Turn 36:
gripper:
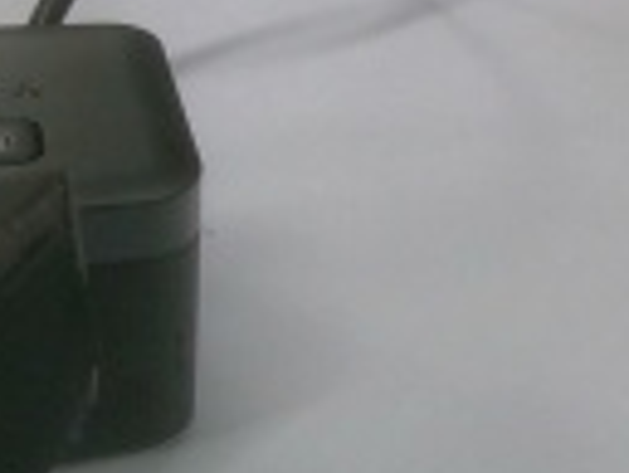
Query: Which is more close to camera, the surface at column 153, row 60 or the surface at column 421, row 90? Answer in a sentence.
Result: The surface at column 153, row 60 is closer to the camera.
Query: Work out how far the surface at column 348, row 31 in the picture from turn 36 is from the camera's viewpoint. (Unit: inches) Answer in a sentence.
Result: The depth is 13.2 inches.
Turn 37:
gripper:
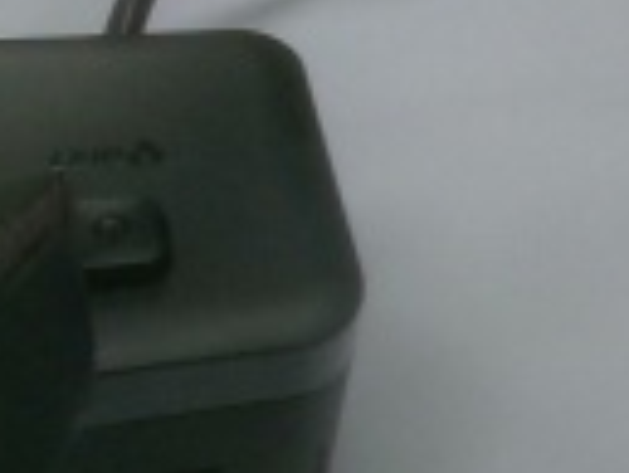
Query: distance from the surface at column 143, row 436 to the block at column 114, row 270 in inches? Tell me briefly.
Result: roughly 0.9 inches
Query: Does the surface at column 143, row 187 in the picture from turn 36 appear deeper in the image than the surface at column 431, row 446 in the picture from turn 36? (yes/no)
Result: no
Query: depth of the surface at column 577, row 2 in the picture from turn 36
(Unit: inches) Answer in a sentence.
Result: I'd say 14.5 inches.
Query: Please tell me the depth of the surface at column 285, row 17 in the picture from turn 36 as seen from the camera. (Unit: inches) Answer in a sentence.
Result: The surface at column 285, row 17 in the picture from turn 36 sits about 13.3 inches away.
